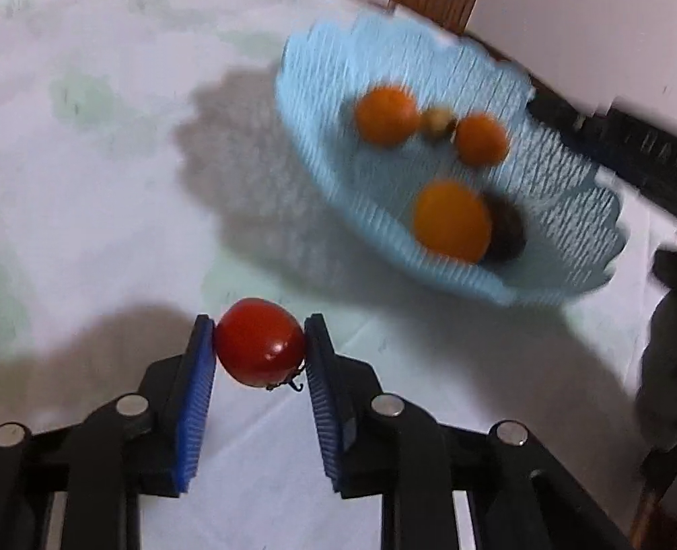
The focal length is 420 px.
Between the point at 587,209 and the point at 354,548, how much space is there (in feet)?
0.719

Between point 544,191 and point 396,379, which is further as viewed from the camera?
point 544,191

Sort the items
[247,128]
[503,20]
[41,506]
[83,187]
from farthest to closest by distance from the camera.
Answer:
[503,20], [247,128], [83,187], [41,506]

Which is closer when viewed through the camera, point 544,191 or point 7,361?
point 7,361

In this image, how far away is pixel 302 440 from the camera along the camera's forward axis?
149 mm

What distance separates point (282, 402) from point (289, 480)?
0.031 meters

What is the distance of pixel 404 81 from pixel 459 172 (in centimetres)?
7.5

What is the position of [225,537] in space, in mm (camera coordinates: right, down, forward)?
(-34, 94, 121)

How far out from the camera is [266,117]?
24.1 cm

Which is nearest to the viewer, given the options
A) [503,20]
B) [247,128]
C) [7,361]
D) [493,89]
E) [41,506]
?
[41,506]

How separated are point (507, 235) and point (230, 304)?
0.472 ft

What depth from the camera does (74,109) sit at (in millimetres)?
204

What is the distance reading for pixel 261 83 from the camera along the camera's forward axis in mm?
261

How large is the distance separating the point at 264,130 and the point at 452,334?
157 millimetres

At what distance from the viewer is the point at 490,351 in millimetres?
194

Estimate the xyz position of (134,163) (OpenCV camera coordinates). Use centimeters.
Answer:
(-10.8, -5.8, 19.4)

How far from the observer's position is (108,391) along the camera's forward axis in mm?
134

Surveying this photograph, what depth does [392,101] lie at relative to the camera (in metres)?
0.226

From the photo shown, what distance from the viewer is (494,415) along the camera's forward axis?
17.6 centimetres

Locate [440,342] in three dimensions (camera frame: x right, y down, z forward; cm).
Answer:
(4.8, 3.2, 18.9)

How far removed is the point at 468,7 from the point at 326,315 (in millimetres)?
2514

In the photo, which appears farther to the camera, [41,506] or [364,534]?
[364,534]

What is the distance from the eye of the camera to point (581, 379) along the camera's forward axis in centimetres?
20.2
